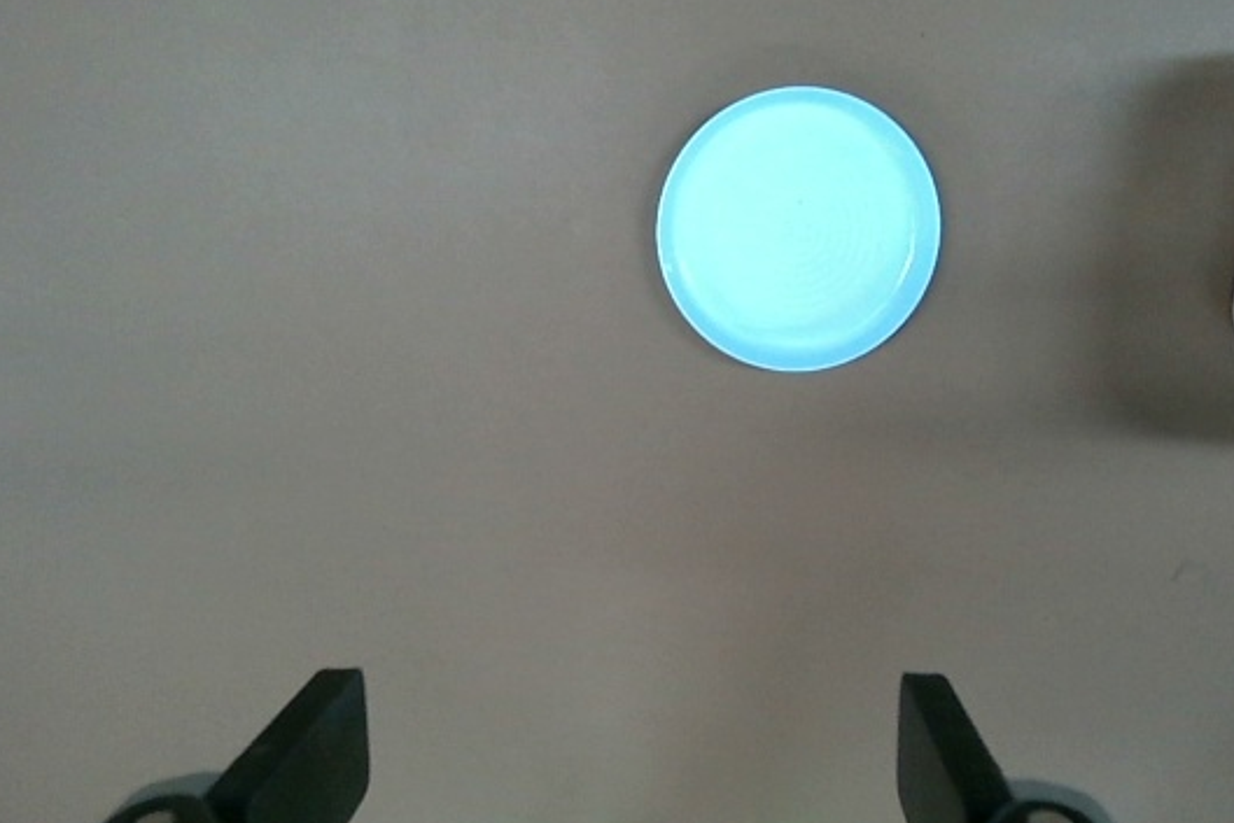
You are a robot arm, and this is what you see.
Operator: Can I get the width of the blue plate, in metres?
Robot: 0.184 m
